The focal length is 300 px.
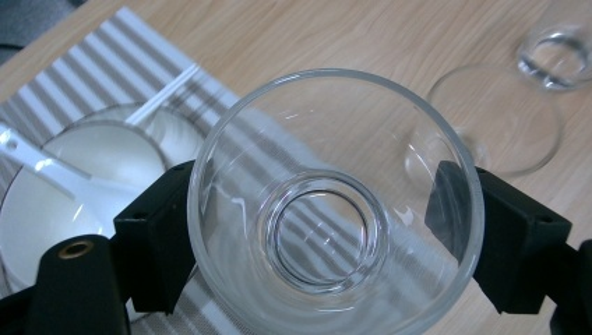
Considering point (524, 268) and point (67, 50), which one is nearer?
point (524, 268)

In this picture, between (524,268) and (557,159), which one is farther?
(557,159)

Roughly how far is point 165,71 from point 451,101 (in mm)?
284

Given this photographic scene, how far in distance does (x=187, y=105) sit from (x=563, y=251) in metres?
0.297

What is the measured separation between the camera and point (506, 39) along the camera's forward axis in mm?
283

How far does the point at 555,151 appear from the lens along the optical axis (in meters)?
0.244

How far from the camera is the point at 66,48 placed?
349mm

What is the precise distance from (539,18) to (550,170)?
0.497ft

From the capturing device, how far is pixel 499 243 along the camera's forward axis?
7.4 cm

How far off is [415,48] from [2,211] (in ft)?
1.280

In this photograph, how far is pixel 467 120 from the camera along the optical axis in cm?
26.0

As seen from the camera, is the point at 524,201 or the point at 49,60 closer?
the point at 524,201

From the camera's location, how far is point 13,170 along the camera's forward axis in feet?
0.969

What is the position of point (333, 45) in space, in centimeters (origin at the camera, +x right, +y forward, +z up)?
(3.7, 30.3, 12.3)

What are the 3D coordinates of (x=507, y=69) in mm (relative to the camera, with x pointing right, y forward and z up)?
(191, 272, 90)

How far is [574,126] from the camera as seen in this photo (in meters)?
0.248

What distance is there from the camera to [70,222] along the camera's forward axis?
0.788 ft

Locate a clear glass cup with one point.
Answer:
(335, 210)
